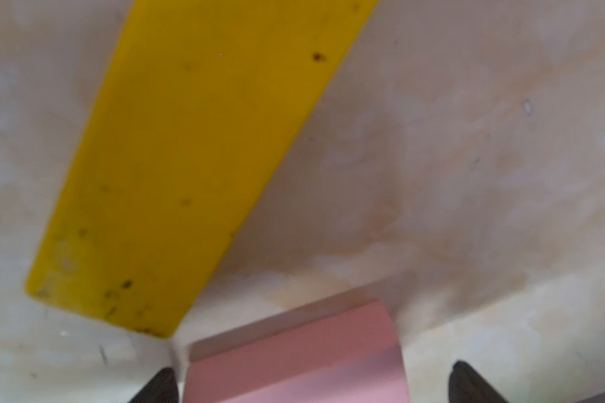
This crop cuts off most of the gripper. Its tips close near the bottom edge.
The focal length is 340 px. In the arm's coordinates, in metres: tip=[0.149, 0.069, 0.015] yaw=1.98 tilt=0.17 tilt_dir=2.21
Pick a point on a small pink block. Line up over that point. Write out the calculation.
Small pink block: pixel (294, 393)
Where the gripper would land: (308, 393)
Error right in the picture ≈ -0.004 m
Error up in the picture ≈ 0.003 m
Picture right, in the arm's axes = (cos(yaw), sin(yaw)) = (cos(1.98), sin(1.98)) = (-0.398, 0.917)
Picture up, in the arm's axes = (-sin(yaw), cos(yaw)) = (-0.917, -0.398)
Move = error right × picture right + error up × picture up = -0.004 × (-0.398, 0.917) + 0.003 × (-0.917, -0.398) = (-0.001, -0.005) m
New position = tip + move = (0.149, 0.069) + (-0.001, -0.005) = (0.148, 0.064) m
Distance to move = √((-0.001)² + (-0.005)²) = 0.005 m
Lined up to begin with (within 0.02 m)? 0.005 < 0.02, so yes
